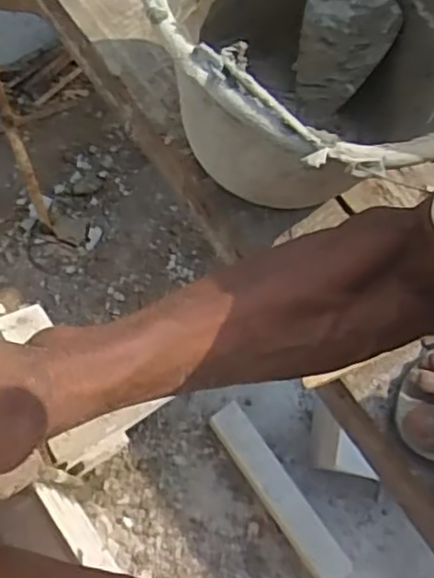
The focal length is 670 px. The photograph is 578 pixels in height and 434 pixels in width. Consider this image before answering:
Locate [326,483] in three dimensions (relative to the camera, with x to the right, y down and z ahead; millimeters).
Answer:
(381, 684, 2511)

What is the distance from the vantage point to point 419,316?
415 mm

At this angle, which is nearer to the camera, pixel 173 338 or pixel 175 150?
pixel 173 338

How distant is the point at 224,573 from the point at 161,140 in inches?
81.66

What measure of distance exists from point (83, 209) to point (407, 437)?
7.522 ft

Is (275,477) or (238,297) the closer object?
(238,297)

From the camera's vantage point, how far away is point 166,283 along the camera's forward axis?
267.4 centimetres

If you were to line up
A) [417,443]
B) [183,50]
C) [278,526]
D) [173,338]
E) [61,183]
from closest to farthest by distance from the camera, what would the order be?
[173,338] → [183,50] → [417,443] → [278,526] → [61,183]

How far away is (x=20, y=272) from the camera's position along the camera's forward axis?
8.744 feet

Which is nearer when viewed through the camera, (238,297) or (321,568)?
(238,297)

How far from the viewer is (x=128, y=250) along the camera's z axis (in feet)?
8.83

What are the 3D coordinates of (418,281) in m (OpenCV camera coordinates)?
(0.117, -0.006, 0.404)

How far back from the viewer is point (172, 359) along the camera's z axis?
352 mm

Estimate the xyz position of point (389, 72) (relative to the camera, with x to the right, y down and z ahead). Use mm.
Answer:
(163, -206, 632)

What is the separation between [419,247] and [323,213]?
11.19 inches

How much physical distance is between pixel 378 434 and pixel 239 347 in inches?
12.10

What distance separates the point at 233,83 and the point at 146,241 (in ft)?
7.50

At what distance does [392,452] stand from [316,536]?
1945 mm

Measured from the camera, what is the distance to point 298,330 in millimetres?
383

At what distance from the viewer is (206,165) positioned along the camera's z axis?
0.64 m

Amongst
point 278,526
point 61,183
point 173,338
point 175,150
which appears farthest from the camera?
point 61,183

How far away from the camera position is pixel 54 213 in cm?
270.7

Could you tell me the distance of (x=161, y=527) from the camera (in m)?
2.42
